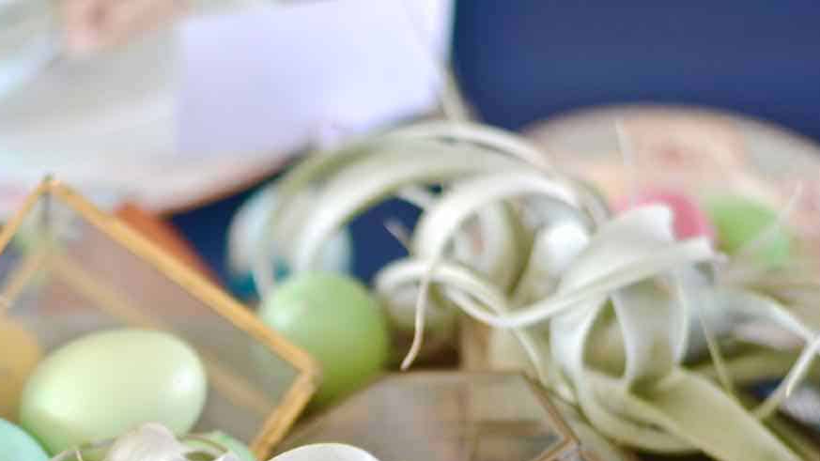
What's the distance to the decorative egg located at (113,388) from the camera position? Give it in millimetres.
Roughly 734 millimetres.
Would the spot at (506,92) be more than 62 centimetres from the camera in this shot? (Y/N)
Y.
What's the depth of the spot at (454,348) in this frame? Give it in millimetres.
Roughly 839 millimetres from the viewpoint.
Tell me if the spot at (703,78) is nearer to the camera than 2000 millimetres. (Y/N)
Y.
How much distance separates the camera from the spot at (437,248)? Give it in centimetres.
I'd estimate 79.0 centimetres.
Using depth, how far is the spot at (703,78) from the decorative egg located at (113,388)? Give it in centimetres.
Approximately 45.6 centimetres.
